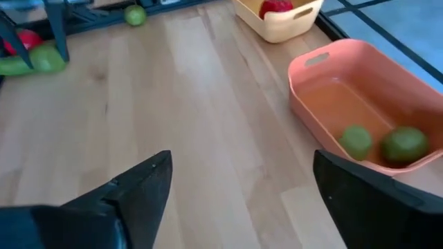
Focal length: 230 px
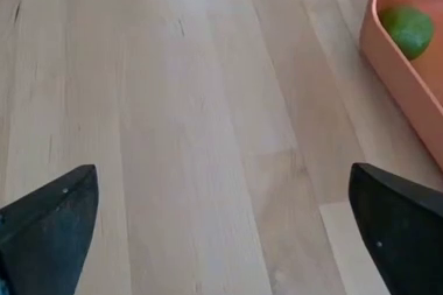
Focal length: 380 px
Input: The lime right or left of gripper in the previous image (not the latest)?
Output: Right.
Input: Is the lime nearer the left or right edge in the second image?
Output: Right.
